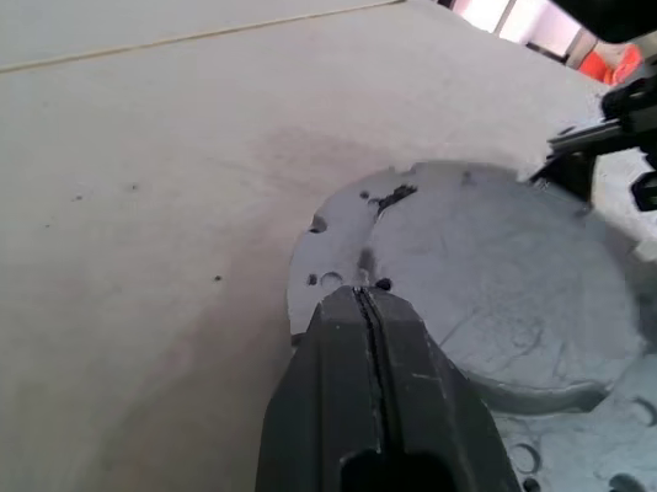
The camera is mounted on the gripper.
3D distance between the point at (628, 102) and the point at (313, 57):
0.187 meters
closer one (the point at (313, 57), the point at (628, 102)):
the point at (628, 102)
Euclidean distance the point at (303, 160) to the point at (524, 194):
0.094 meters
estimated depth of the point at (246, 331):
0.129 meters
